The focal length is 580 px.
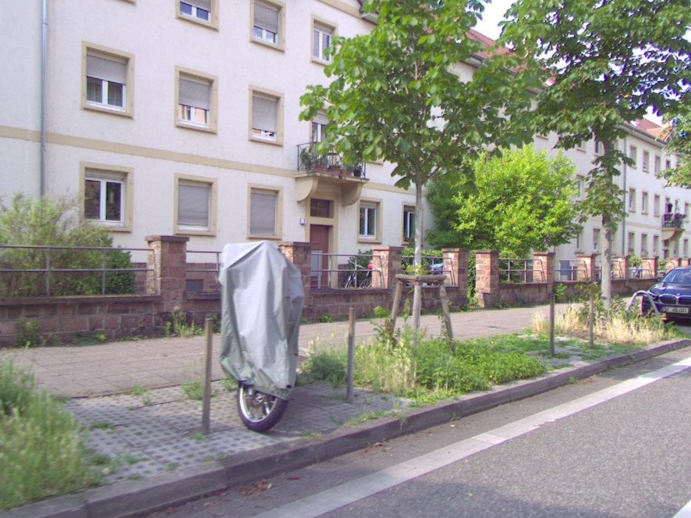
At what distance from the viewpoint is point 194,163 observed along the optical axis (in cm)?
1650

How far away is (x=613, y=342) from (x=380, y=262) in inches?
193

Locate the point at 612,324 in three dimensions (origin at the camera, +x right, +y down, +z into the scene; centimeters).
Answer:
(497, 120, 1179)

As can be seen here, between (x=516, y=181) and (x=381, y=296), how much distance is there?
13.1m

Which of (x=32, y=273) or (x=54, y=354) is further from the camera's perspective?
(x=32, y=273)

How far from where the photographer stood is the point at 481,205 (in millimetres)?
22322

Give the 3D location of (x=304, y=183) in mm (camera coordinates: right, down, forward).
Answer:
(-1398, -2436, 19368)

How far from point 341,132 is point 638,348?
6351 mm

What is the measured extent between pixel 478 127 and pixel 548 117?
6.83m

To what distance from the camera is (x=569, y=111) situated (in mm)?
11993

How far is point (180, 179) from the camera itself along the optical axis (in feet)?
53.5

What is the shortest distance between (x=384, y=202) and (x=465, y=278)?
783 centimetres

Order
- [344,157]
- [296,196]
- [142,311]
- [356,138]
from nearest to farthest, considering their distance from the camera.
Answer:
[356,138] < [344,157] < [142,311] < [296,196]

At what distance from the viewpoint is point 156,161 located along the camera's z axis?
15.6m

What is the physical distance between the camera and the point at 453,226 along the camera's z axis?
939 inches

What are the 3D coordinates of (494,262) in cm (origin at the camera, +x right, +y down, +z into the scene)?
(409, 8, 1701)

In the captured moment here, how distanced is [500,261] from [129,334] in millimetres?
12587

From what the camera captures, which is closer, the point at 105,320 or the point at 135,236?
the point at 105,320

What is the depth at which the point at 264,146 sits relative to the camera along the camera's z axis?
60.7 feet

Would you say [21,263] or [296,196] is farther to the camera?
[296,196]

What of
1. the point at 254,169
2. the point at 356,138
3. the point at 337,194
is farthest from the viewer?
the point at 337,194

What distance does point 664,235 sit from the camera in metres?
48.6

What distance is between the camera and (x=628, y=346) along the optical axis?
10442 mm
